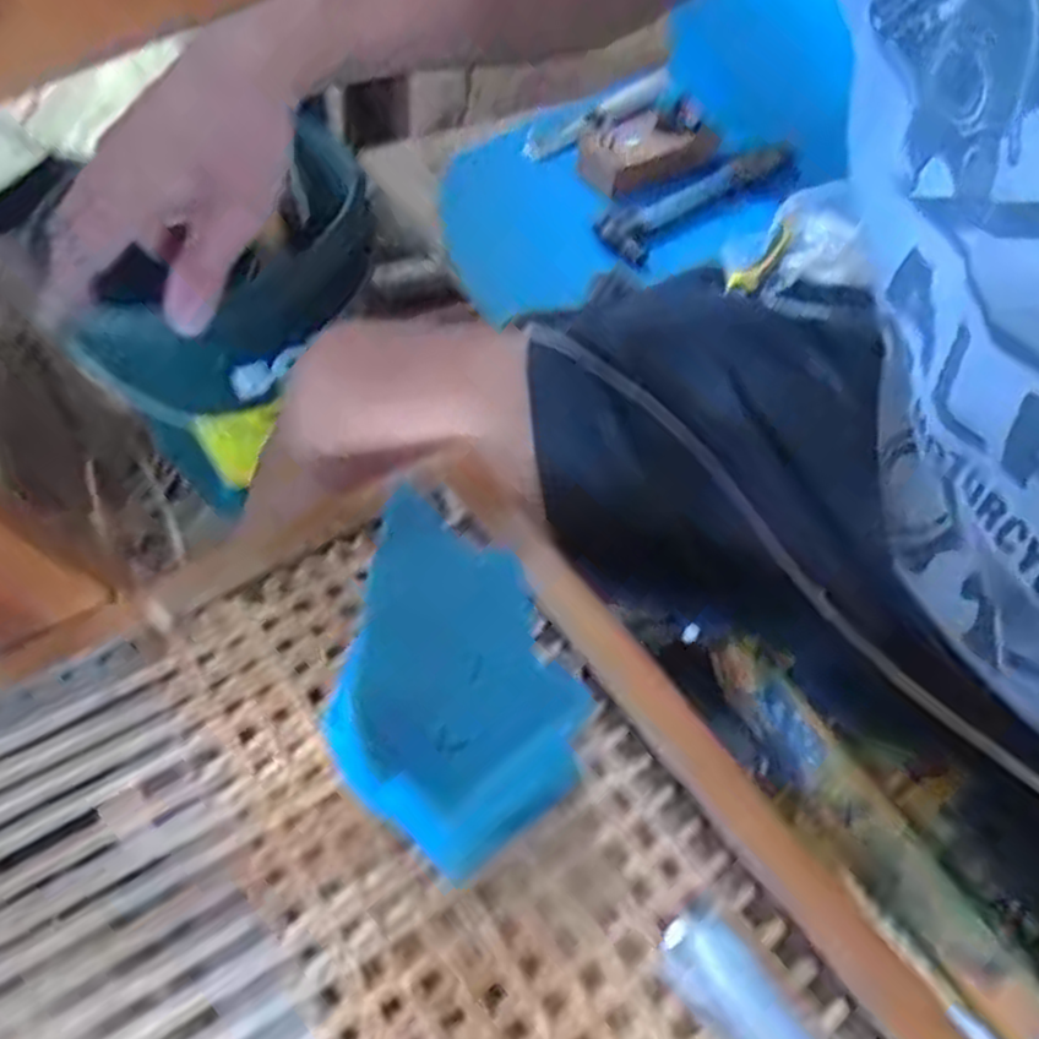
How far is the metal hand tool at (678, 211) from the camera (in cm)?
85.0
